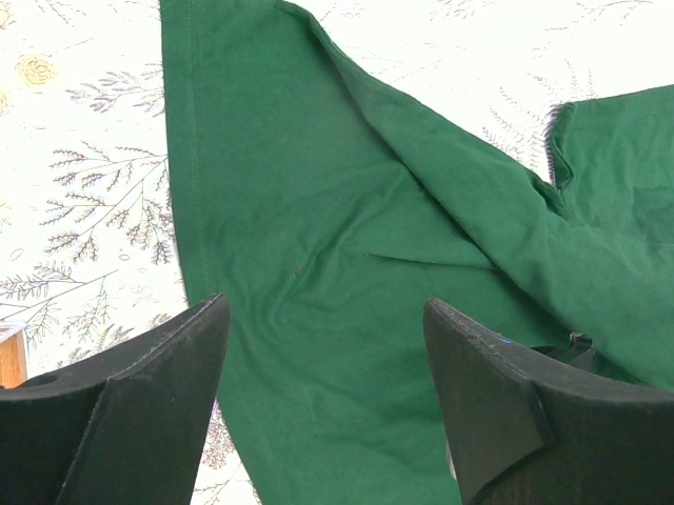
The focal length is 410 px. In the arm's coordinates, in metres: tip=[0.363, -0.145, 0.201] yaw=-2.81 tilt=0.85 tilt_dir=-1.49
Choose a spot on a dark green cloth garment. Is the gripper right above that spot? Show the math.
Dark green cloth garment: at (335, 205)
Spot straight below the gripper: (266, 265)
Offset right in the image ≈ 0.053 m
Offset up in the image ≈ 0.046 m
Image right, in the arm's axes = (cos(yaw), sin(yaw)) = (cos(-2.81), sin(-2.81)) = (-0.946, -0.326)
Image up, in the arm's axes = (-sin(yaw), cos(yaw)) = (0.326, -0.946)
Move = offset right × image right + offset up × image up = 0.053 × (-0.946, -0.326) + 0.046 × (0.326, -0.946) = (-0.035, -0.061) m
New position = tip + move = (0.363, -0.145) + (-0.035, -0.061) = (0.328, -0.206) m
Length of the move = √((-0.035)² + (-0.061)²) = 0.070 m
Lined up (within 0.02 m)? 0.070 ≥ 0.02, so no
